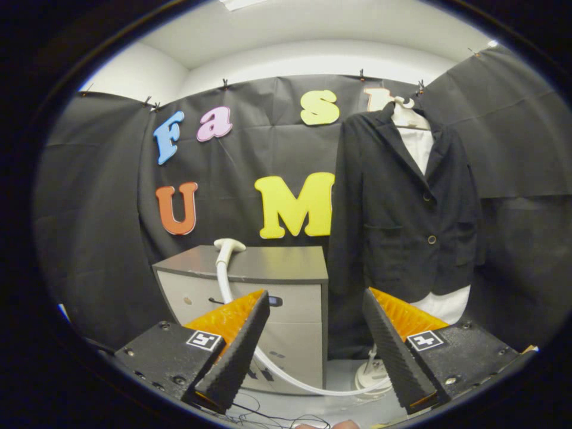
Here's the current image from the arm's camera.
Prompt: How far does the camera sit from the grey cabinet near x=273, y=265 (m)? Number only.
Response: 0.54

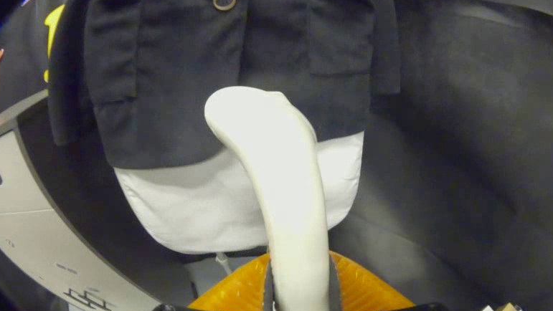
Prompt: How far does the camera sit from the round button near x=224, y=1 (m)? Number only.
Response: 0.14

